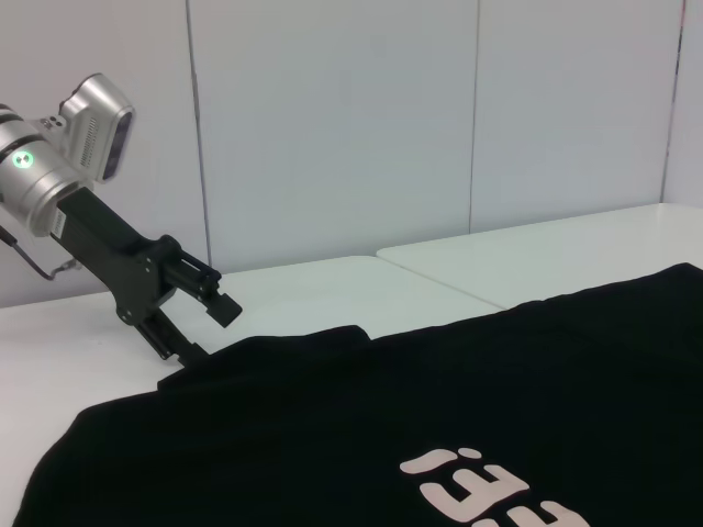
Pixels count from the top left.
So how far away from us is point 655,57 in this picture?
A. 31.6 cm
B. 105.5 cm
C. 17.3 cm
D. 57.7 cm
B
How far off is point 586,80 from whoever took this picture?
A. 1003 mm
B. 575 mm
A
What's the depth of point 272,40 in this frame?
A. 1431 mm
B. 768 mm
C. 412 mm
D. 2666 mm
B
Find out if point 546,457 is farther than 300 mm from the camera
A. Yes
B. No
A
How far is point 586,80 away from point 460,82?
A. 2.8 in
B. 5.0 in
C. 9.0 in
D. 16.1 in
C
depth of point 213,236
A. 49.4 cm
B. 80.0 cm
B
